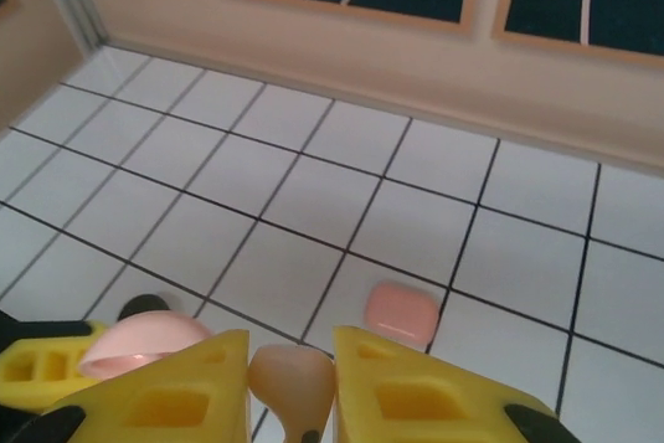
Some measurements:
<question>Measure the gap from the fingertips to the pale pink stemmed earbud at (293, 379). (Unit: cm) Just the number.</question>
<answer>0.5</answer>
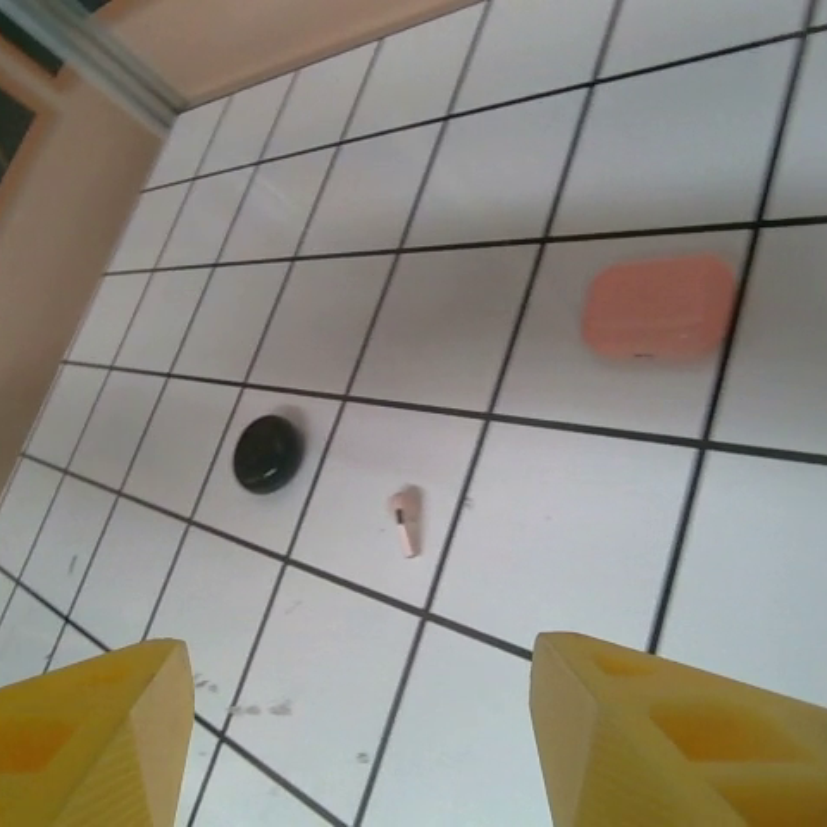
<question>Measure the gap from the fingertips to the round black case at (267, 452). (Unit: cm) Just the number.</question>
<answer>31.7</answer>
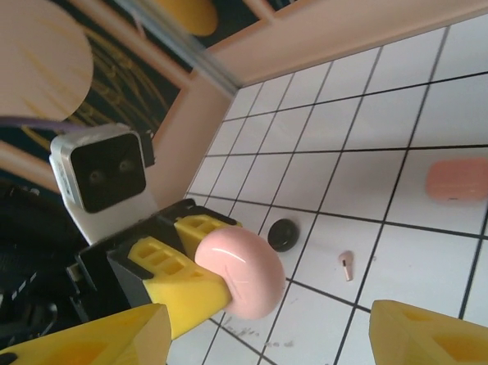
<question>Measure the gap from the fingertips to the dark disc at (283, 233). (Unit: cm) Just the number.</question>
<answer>36.3</answer>
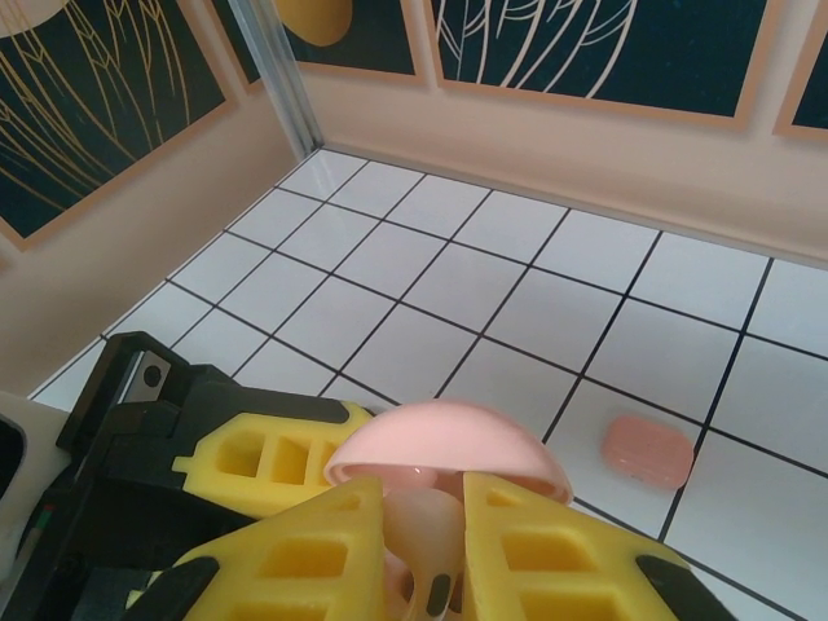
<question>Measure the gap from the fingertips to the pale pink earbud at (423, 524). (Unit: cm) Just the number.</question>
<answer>0.7</answer>
